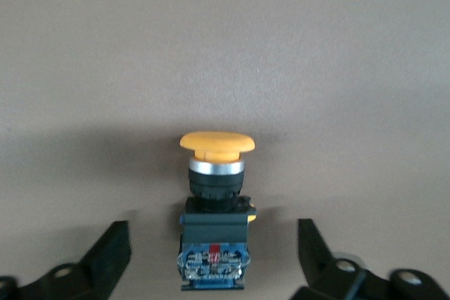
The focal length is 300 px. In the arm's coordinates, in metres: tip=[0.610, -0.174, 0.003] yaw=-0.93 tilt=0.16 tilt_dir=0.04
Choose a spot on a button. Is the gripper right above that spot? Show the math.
Button: pixel (215, 201)
Spot straight below the gripper: (213, 225)
Error right in the image ≈ 0.000 m
Error up in the image ≈ 0.017 m
Image right, in the arm's axes = (cos(yaw), sin(yaw)) = (cos(-0.93), sin(-0.93)) = (0.598, -0.802)
Image up, in the arm's axes = (-sin(yaw), cos(yaw)) = (0.802, 0.598)
Move = error right × image right + error up × image up = 0.000 × (0.598, -0.802) + 0.017 × (0.802, 0.598) = (0.014, 0.010) m
Goal = tip + move = (0.610, -0.174) + (0.014, 0.010) = (0.624, -0.164) m
Length of the move = √(0.014² + 0.010²) = 0.017 m
Lined up (within 0.02 m)? 0.017 < 0.02, so yes
